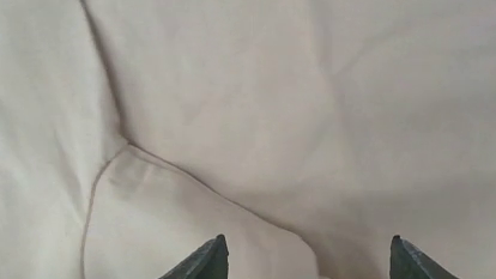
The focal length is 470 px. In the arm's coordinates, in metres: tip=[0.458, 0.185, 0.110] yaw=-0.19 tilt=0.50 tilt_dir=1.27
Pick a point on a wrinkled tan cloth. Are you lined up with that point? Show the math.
Wrinkled tan cloth: at (455, 76)
Spot straight below the gripper: (298, 166)
Gap right in the image ≈ 0.075 m
Gap up in the image ≈ 0.044 m
Image right, in the arm's axes = (cos(yaw), sin(yaw)) = (cos(-0.19), sin(-0.19)) = (0.982, -0.189)
Image up, in the arm's axes = (-sin(yaw), cos(yaw)) = (0.189, 0.982)
Move = gap right * image right + gap up * image up = 0.075 * (0.982, -0.189) + 0.044 * (0.189, 0.982) = (0.082, 0.029) m
Target = tip + move = (0.458, 0.185) + (0.082, 0.029) = (0.540, 0.214) m
Length of the move = sqrt(0.082^2 + 0.029^2) = 0.087 m
Lined up (within 0.02 m)? 0.087 >= 0.02, so no
